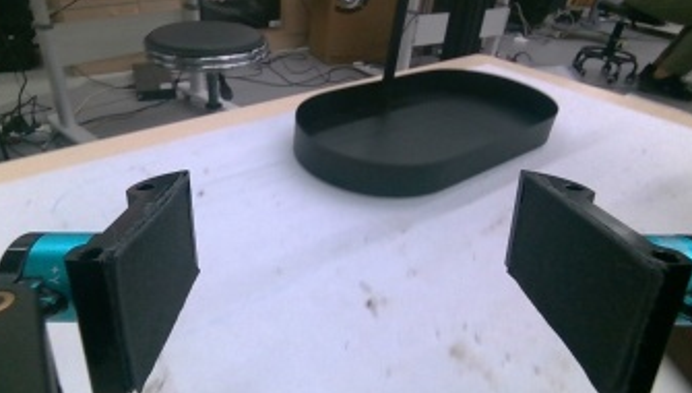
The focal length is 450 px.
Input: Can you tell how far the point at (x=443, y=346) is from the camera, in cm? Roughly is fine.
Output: Approximately 24 cm.
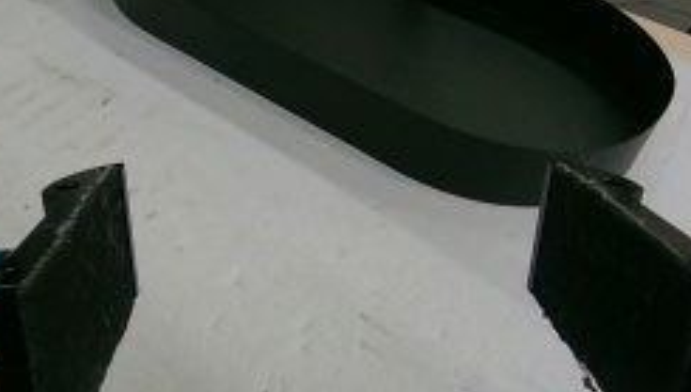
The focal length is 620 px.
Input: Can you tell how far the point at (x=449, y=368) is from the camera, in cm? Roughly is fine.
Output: Approximately 19 cm.
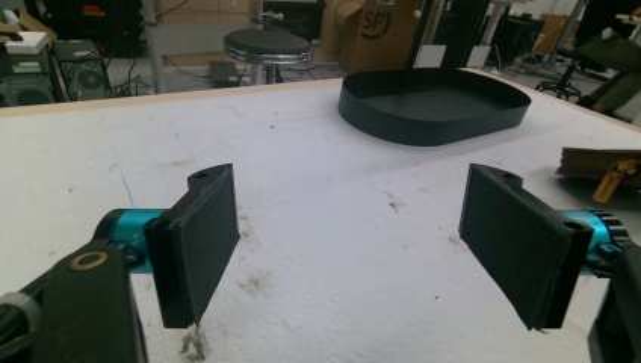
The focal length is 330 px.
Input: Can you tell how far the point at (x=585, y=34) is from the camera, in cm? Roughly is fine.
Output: Approximately 260 cm.
